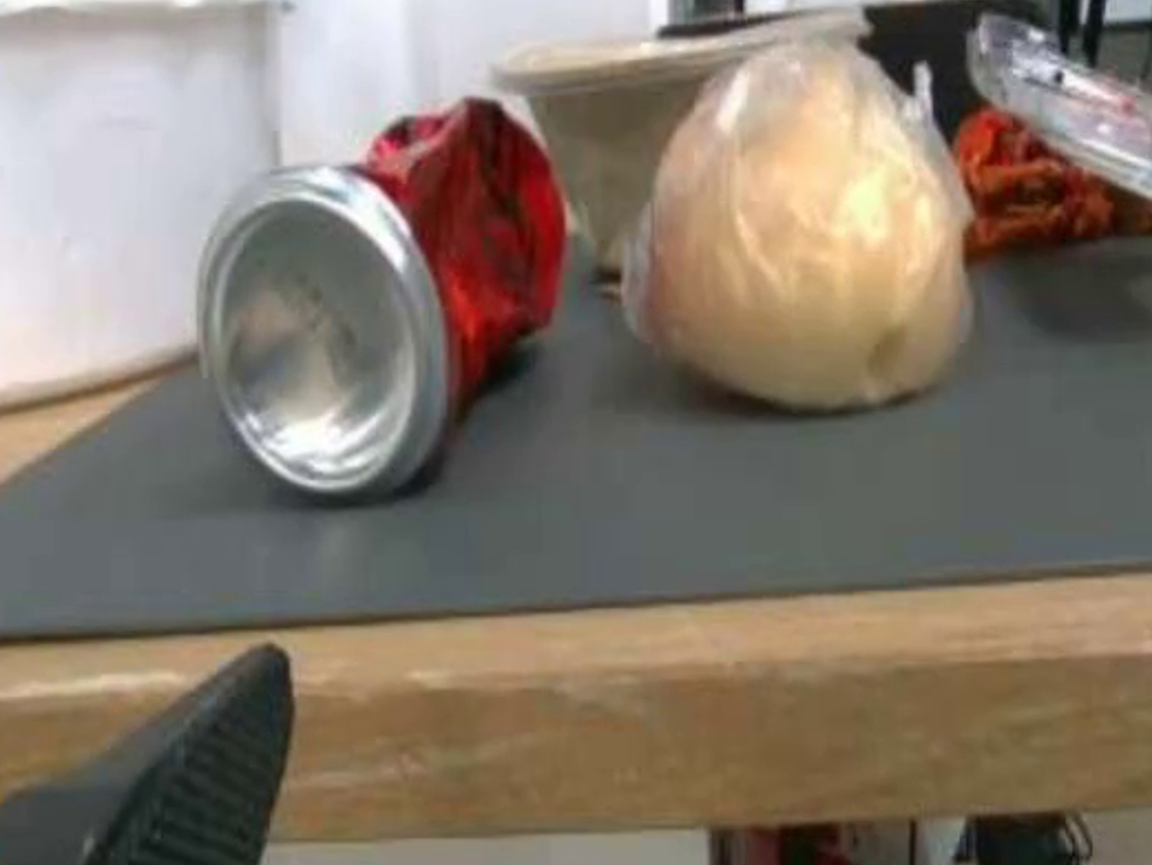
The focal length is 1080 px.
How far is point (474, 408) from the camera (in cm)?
28.8
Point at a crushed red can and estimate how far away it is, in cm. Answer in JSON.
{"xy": [365, 290], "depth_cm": 21.7}
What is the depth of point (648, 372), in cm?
30.4
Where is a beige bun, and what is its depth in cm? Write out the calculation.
Position in the image: (799, 279)
Endpoints: (656, 188), (963, 264)
Size in pixels = √((963 - 656)² + (264 - 188)²) = 316 px
True size ≈ 7.5 cm
Depth = focal length × true size / size in pixels = 1080 × 7.5 / 316 = 25.6 cm
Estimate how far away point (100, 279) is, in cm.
34.6
